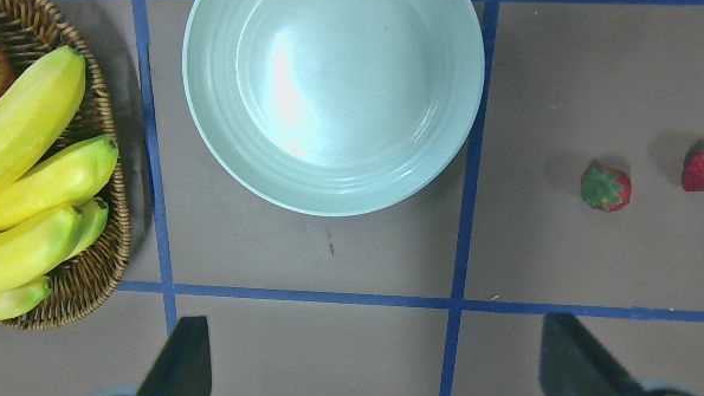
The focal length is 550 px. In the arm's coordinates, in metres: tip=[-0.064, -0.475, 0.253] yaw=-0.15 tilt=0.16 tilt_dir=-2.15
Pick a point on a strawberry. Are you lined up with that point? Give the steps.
Strawberry: at (605, 187)
Going straight down, the gripper lands at: (381, 127)
Offset right in the picture ≈ 0.151 m
Offset up in the picture ≈ -0.038 m
Picture right, in the arm's axes = (cos(yaw), sin(yaw)) = (cos(-0.15), sin(-0.15)) = (0.989, -0.149)
Picture up, in the arm's axes = (-sin(yaw), cos(yaw)) = (0.149, 0.989)
Move = offset right × picture right + offset up × picture up = 0.151 × (0.989, -0.149) + (-0.038) × (0.149, 0.989) = (0.144, -0.060) m
Target = tip + move = (-0.064, -0.475) + (0.144, -0.060) = (0.080, -0.535) m
Length of the move = √(0.144² + (-0.060)²) = 0.156 m
Lined up (within 0.02 m)? 0.156 ≥ 0.02, so no
